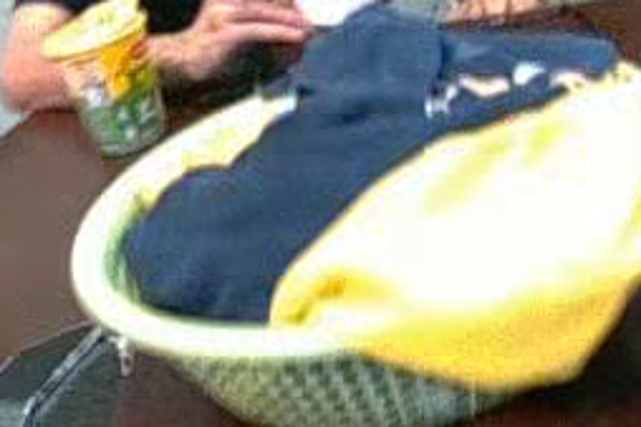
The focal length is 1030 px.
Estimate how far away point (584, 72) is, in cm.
40.9
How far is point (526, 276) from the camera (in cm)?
31.0
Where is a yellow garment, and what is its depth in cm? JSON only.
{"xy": [440, 274], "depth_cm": 31.8}
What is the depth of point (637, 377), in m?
0.382
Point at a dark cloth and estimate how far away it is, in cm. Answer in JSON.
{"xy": [210, 253], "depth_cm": 41.4}
